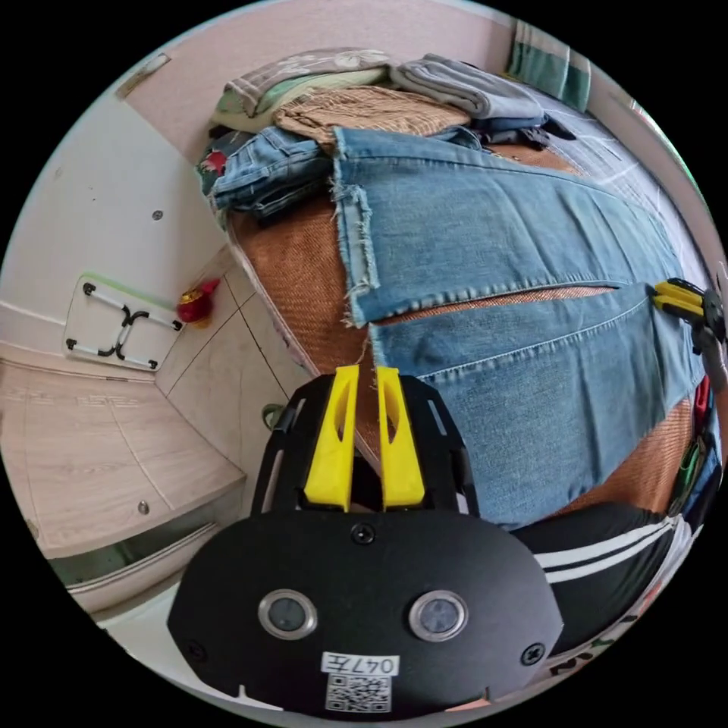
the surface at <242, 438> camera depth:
1051 mm
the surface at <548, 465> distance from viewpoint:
218 mm
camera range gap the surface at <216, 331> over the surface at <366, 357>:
865 mm
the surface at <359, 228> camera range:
274 mm
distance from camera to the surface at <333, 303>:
284 mm
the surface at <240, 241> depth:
325 mm
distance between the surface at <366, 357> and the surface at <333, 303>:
88 mm
